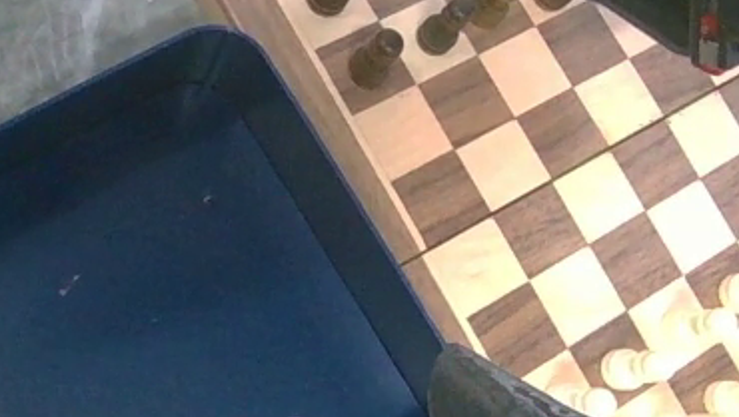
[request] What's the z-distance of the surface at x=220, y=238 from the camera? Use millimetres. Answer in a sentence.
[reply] Along the camera's viewing axis, the surface at x=220, y=238 is 335 millimetres out.
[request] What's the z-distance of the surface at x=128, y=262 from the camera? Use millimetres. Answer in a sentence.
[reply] Along the camera's viewing axis, the surface at x=128, y=262 is 320 millimetres out.
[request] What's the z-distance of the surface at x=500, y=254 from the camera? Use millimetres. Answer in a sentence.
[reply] Along the camera's viewing axis, the surface at x=500, y=254 is 347 millimetres out.
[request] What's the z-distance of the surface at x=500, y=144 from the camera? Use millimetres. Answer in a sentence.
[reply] Along the camera's viewing axis, the surface at x=500, y=144 is 359 millimetres out.
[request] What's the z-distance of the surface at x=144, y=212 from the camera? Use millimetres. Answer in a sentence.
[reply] Along the camera's viewing axis, the surface at x=144, y=212 is 327 millimetres out.
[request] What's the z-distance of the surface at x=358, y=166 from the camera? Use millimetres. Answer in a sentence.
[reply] Along the camera's viewing axis, the surface at x=358, y=166 is 336 millimetres out.
